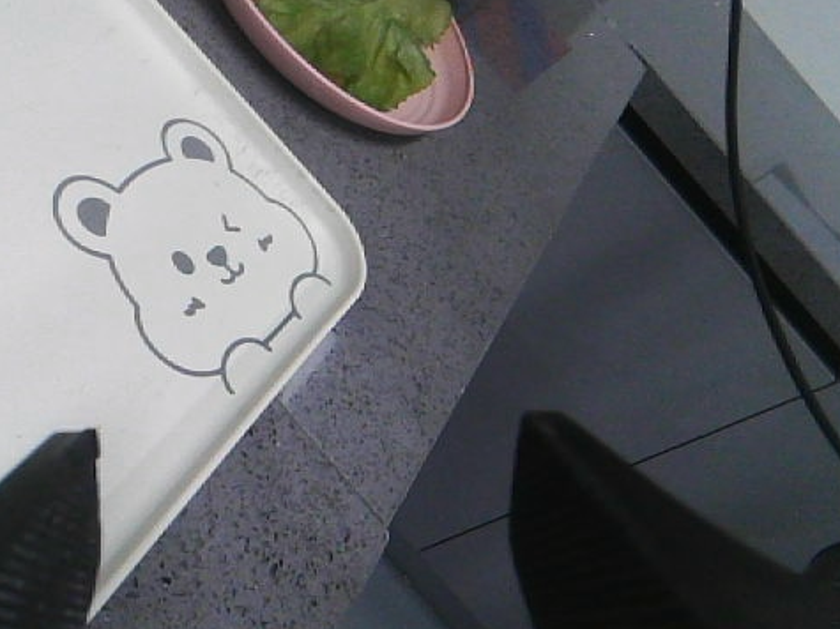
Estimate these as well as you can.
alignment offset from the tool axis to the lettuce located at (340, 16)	right by 0.03 m, up by 0.02 m
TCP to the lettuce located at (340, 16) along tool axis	0.39 m
